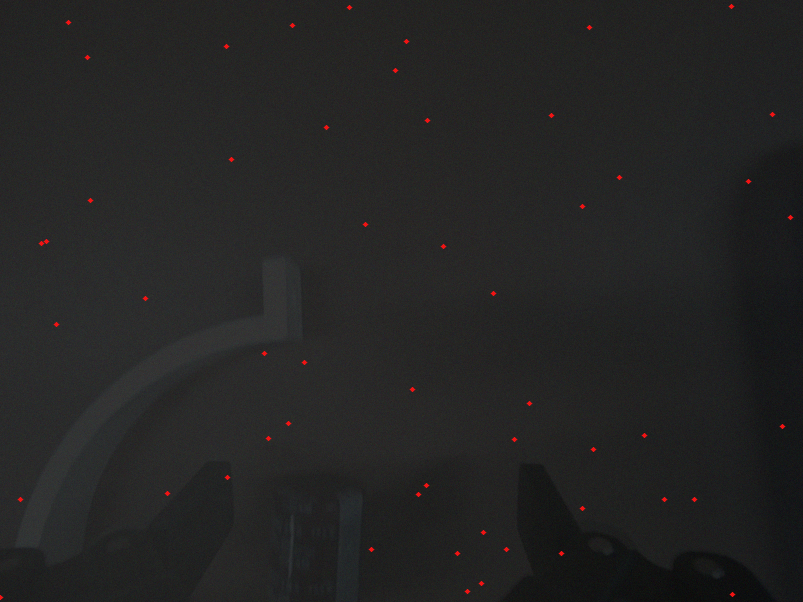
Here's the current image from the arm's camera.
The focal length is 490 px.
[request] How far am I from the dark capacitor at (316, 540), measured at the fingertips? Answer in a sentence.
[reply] The fingertips are 2.9 cm from the dark capacitor at (316, 540).
